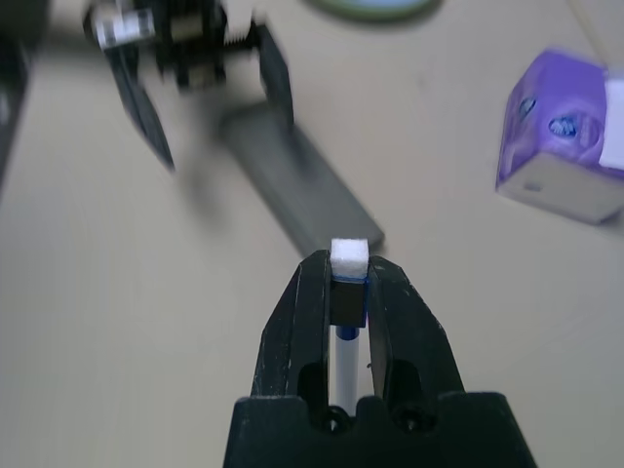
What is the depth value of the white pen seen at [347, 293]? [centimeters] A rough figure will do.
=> 12 centimeters
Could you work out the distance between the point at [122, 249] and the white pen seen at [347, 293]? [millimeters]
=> 213 millimeters
